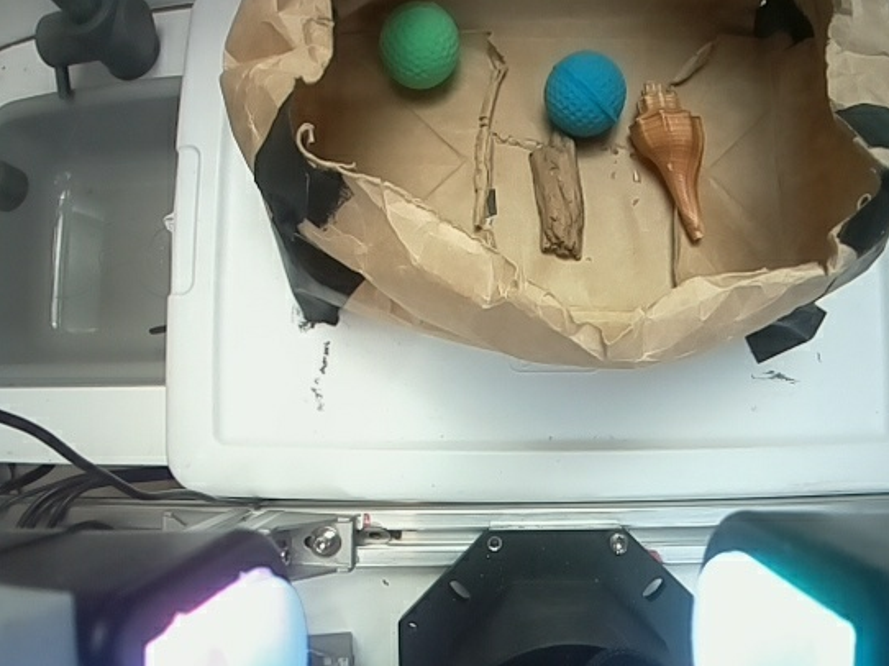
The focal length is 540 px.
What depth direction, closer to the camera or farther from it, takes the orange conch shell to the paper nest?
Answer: closer
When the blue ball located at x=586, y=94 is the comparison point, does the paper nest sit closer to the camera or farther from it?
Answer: closer
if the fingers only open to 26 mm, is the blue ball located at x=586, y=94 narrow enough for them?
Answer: nope
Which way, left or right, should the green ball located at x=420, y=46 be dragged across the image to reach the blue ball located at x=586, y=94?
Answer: right
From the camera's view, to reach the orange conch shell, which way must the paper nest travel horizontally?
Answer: right
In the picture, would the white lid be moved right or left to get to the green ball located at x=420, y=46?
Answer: left
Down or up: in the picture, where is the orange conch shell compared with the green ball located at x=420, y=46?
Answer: down
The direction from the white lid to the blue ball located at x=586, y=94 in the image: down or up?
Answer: up
